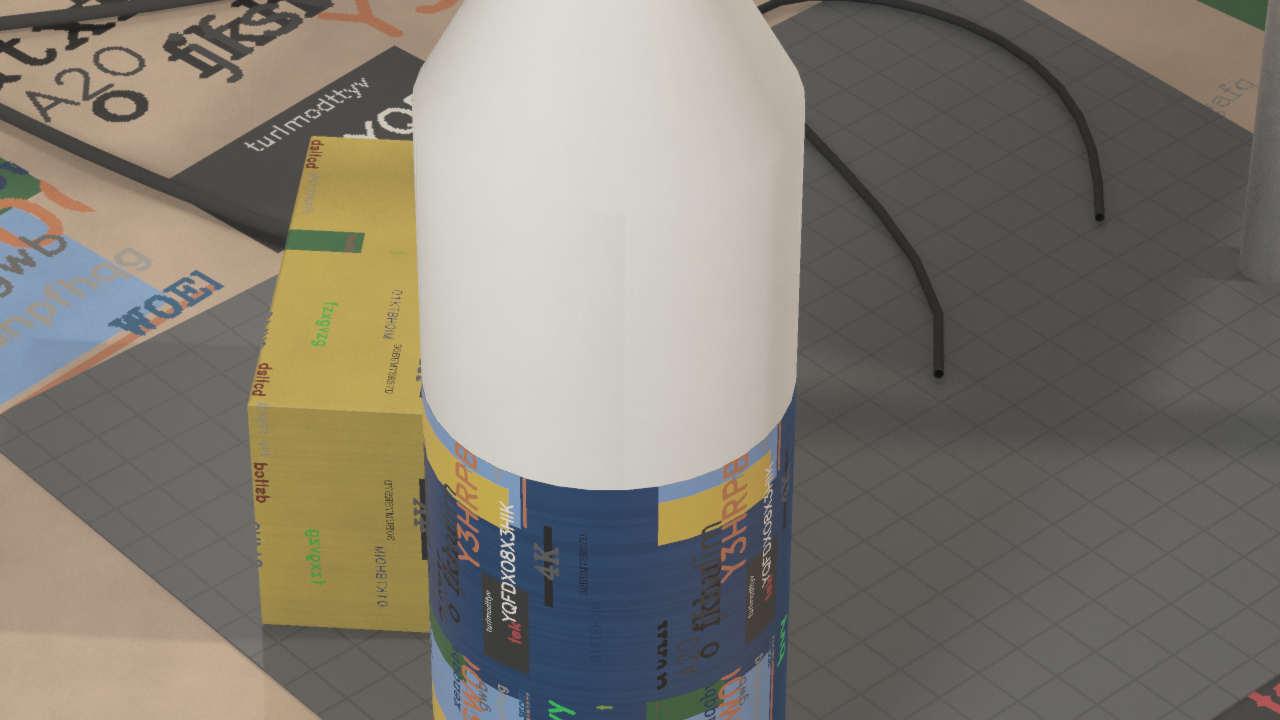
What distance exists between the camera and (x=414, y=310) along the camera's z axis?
1150 mm

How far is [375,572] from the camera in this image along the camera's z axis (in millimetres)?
1151

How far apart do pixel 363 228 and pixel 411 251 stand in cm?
1.7

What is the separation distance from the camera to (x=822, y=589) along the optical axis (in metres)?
1.18

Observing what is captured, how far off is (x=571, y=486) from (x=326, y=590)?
0.20 metres

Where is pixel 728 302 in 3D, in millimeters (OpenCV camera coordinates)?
(20, -13, 949)

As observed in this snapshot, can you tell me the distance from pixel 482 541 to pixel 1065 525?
0.26 metres

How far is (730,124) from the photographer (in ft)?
3.05

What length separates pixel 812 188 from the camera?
52.25 inches

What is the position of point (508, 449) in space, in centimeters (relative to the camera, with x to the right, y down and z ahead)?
(-3.0, 2.0, 97.2)

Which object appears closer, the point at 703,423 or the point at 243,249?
the point at 703,423

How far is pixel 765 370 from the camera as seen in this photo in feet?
3.19

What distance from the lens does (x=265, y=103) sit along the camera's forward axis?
4.475 ft

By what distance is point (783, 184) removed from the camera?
94.7 centimetres

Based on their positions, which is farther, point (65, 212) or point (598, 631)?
point (65, 212)

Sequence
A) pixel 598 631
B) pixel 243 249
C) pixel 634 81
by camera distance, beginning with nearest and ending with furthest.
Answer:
pixel 634 81
pixel 598 631
pixel 243 249

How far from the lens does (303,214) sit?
3.885 feet

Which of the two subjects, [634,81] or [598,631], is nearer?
[634,81]

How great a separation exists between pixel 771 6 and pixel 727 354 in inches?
18.11

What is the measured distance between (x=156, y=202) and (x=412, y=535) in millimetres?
222

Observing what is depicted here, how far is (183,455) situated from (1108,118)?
12.85 inches

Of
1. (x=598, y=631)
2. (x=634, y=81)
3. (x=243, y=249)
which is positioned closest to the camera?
(x=634, y=81)

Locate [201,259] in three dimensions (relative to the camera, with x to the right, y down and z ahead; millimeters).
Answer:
(-133, -30, 1299)
